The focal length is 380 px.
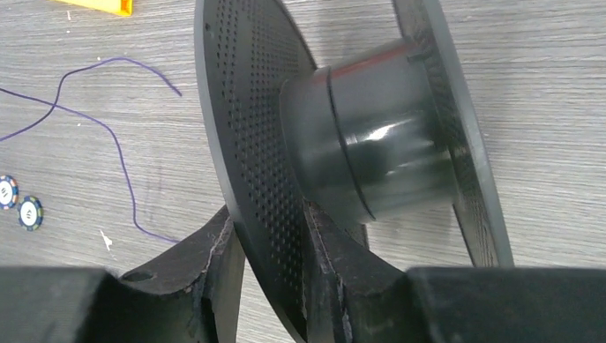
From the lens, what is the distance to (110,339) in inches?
1.50

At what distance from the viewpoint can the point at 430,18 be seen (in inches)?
3.89

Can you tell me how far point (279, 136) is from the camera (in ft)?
0.500

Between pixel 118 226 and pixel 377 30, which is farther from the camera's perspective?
pixel 118 226

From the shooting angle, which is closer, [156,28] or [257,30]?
[257,30]

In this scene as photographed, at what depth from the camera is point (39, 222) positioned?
41.2 centimetres

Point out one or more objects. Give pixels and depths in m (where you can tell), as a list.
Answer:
- cable [122,60]
- upright spool [258,130]: 0.137 m

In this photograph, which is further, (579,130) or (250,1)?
(579,130)

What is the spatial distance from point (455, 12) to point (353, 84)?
6.28 inches

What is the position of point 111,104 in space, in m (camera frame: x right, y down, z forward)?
(-0.194, -0.068, 0.374)

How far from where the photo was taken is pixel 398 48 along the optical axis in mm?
160

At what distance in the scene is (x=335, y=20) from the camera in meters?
0.297

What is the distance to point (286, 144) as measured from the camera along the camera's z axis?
0.156 meters

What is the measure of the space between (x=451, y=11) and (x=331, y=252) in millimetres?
242

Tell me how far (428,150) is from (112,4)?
0.341 metres

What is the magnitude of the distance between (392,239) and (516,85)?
135 mm

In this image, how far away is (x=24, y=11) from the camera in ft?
1.359

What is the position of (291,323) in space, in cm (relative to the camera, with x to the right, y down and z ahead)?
(-0.4, 4.8, 12.1)
